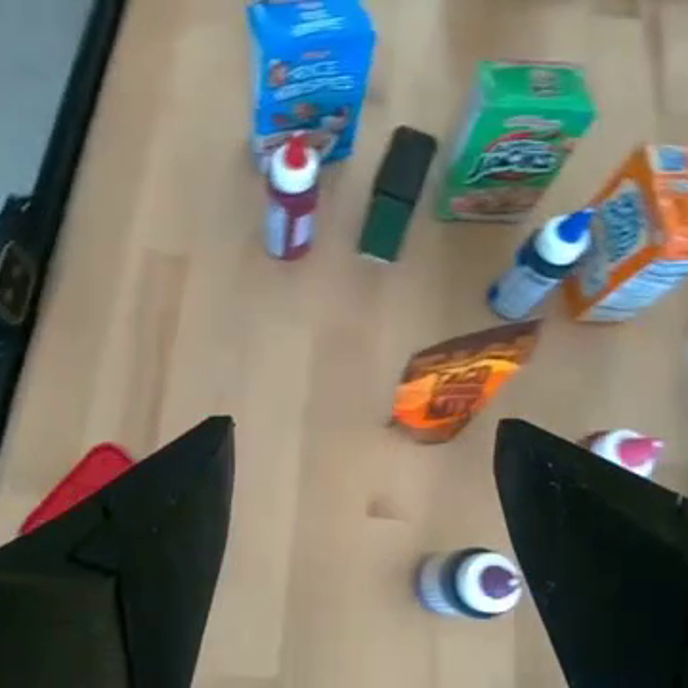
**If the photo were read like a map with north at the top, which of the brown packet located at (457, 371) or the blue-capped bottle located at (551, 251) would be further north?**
the blue-capped bottle

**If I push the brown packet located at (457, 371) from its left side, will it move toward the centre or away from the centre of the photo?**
away from the centre

